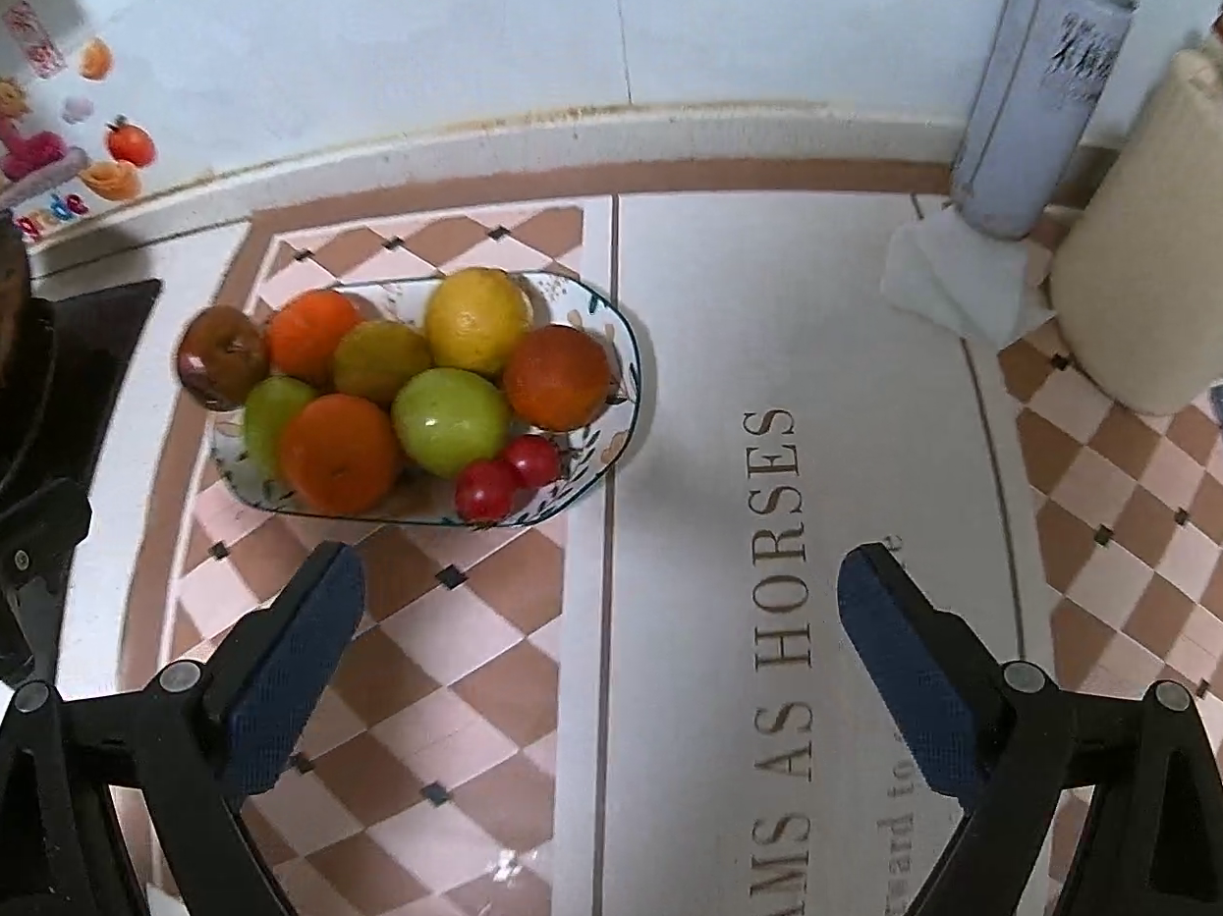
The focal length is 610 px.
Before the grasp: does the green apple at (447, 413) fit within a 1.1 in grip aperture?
No.
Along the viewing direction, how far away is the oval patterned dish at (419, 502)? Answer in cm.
31.1 cm.
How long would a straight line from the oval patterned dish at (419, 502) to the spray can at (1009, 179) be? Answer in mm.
429 mm.
